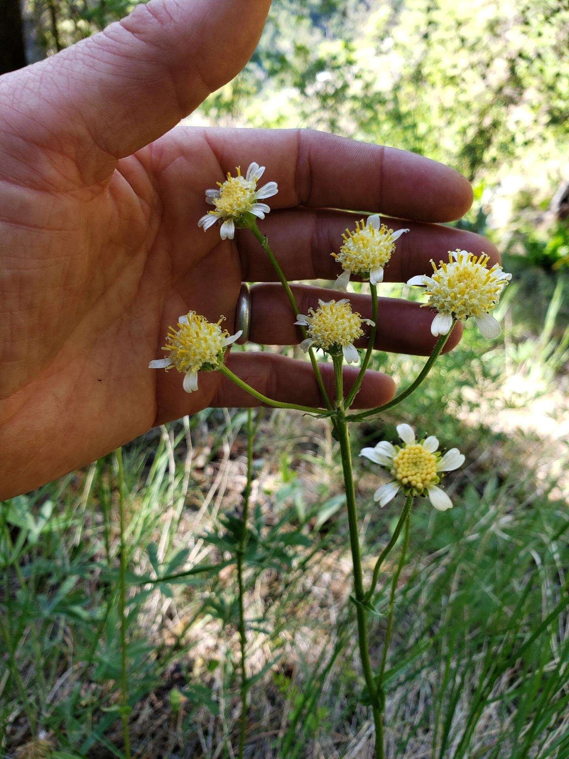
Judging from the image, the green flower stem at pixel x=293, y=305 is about 51 millimetres long.
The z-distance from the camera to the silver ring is 223 millimetres.
